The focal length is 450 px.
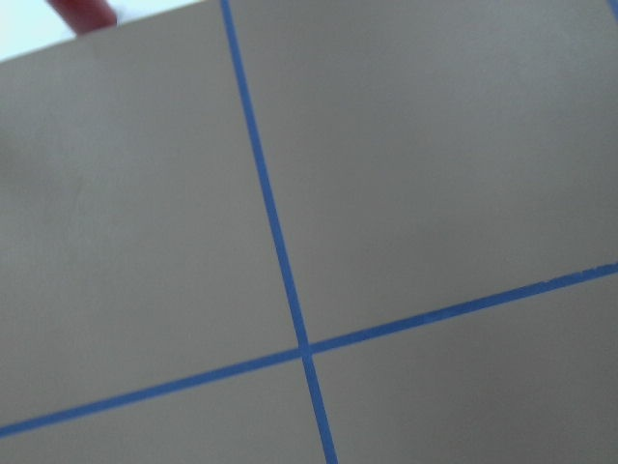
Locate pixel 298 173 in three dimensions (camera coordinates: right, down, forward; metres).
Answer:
(-0.011, -0.061, 0.445)

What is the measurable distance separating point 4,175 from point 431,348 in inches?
18.28

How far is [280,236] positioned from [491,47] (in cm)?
28.5

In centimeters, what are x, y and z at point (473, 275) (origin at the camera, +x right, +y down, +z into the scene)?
(15.2, 3.7, 41.7)

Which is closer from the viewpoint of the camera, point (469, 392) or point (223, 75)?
point (469, 392)

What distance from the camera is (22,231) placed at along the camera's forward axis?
457 millimetres

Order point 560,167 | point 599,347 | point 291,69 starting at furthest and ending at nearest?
point 291,69, point 560,167, point 599,347

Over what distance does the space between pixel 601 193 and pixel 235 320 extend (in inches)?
14.38

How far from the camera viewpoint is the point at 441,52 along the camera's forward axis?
457mm

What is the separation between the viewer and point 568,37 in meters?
0.45

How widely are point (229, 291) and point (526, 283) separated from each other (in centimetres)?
27.6

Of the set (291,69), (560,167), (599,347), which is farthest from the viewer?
(291,69)

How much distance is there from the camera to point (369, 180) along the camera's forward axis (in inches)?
17.32

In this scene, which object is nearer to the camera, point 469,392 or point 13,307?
point 469,392

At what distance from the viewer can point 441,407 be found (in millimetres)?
400

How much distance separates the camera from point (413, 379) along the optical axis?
0.40 m

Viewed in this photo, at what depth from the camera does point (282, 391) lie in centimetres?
40.9

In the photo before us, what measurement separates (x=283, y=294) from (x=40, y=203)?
0.886 feet

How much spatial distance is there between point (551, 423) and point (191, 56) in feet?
1.62

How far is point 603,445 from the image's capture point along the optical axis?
0.39 metres

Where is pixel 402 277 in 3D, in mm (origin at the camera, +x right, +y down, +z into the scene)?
(87, 41, 422)

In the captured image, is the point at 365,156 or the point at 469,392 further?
the point at 365,156

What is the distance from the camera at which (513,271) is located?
41.5 cm
